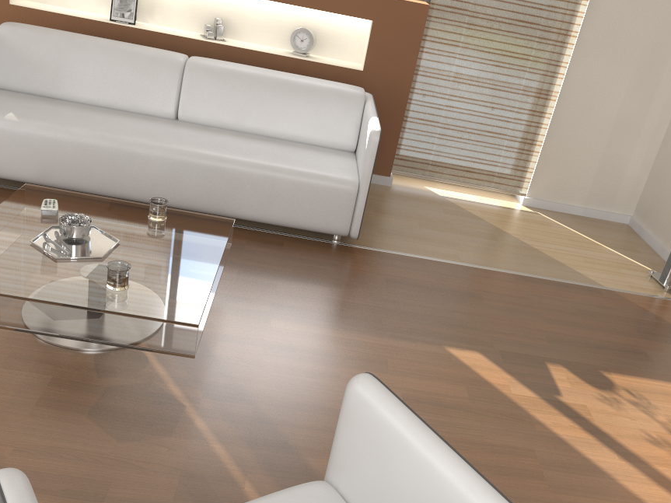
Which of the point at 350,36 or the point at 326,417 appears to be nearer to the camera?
the point at 326,417

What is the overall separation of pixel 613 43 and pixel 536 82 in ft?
1.76

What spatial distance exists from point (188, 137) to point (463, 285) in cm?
164

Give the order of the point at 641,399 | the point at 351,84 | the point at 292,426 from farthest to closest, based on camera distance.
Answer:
1. the point at 351,84
2. the point at 641,399
3. the point at 292,426

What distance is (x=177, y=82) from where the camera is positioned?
12.8 ft

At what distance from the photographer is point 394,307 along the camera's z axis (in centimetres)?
318

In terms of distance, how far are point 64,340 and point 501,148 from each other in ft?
10.8

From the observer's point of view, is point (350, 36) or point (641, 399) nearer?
point (641, 399)

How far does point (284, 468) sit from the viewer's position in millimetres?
2111

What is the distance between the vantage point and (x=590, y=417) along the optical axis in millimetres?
2670

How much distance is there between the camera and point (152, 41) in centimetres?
438

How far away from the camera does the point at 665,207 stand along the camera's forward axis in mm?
4574

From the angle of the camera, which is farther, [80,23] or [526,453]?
[80,23]

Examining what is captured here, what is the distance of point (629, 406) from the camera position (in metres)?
2.79

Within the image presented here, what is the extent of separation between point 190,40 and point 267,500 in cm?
354

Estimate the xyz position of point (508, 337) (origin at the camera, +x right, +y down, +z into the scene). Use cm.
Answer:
(79, 39, 313)

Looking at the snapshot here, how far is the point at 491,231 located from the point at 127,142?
2.25 m

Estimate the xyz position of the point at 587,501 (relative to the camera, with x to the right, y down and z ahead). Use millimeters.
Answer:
(815, 810, 2232)

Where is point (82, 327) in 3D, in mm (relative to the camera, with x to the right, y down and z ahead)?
(-809, 243, 2195)

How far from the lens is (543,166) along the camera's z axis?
4.84m

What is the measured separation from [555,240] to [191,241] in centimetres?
259

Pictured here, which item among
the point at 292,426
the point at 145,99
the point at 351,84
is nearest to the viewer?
the point at 292,426

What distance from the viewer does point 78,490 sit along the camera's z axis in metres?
1.89
